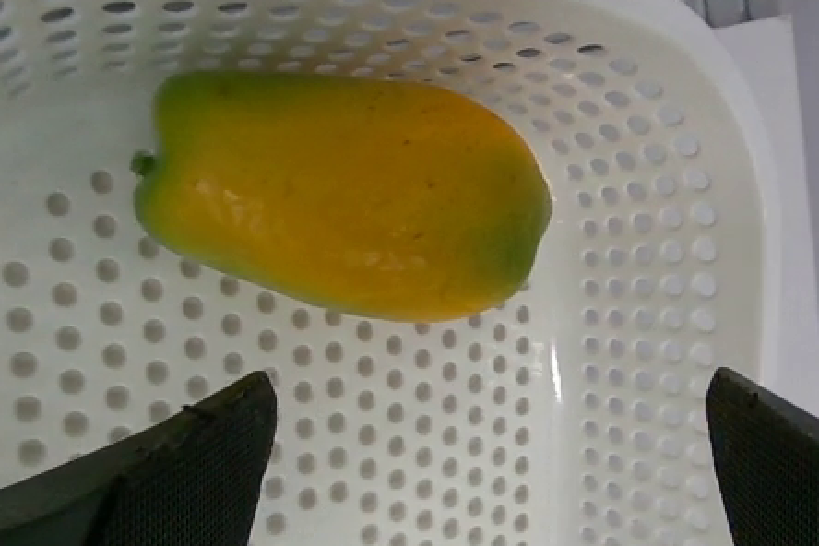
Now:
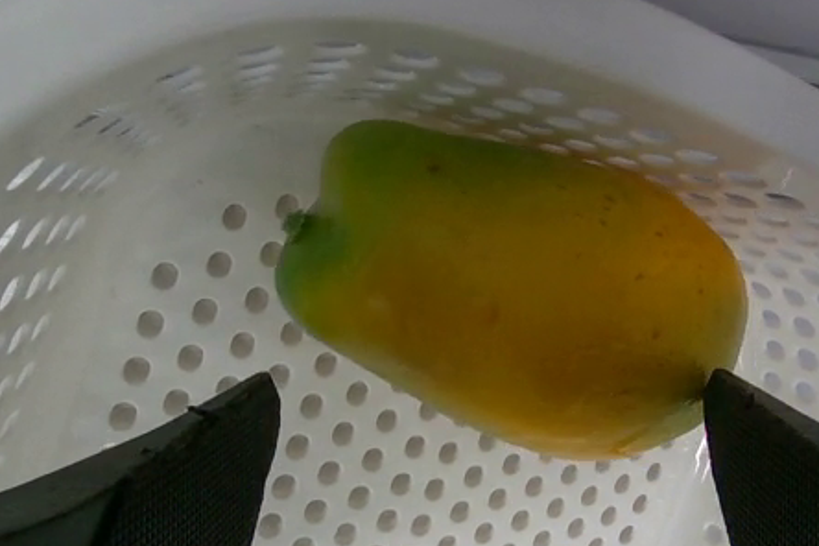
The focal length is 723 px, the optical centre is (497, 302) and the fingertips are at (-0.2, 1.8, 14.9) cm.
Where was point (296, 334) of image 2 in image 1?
[156, 289]
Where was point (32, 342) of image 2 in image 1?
out of view
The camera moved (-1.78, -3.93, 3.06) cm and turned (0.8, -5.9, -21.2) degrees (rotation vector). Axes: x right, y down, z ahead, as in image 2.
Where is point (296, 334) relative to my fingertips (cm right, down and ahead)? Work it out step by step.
Match in image 1: (156, 289)
Lens distortion: small
Without the rotation = (156, 289) rotated by (-0.8, 5.9, 21.2) degrees = (266, 195)
Shift in y = 195 - 334 = -139 px
Pixels from centre = 195 - 302 = -107 px
Depth = (focal length * move down - pixels from centre * move ahead) / shift = (723 * (-3.93) - (-107) * 3.06) / (-139) = (-2841.39 - (-327.42)) / (-139) = -2513.97 / (-139) = 18.1 cm
Right of the camera = (x - centre x) * depth / focal length = (296 - 497) * 18.1 / 723 = -5.0 cm
Down from the camera = (y - centre y) * depth / focal length = (334 - 302) * 18.1 / 723 = 0.8 cm
From the fingertips = (right, down, depth) - fingertips = (-5.0, 0.8, 18.1) - (-0.2, 1.8, 14.9) = (-4.8, -1.0, 3.2) cm
Between the fingers? no
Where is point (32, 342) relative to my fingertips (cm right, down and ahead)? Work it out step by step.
Match in image 1: out of view, so can't triangulate
Estimated depth ≈ 14.2 cm
Right of the camera = (x - centre x) * depth / focal length = (32 - 497) * 14.2 / 723 = -9.1 cm
Down from the camera = (y - centre y) * depth / focal length = (342 - 302) * 14.2 / 723 = 0.8 cm
From the fingertips = (right, down, depth) - fingertips = (-9.1, 0.8, 14.2) - (-0.2, 1.8, 14.9) = (-8.9, -1.0, -0.7) cm
Between the fingers? no
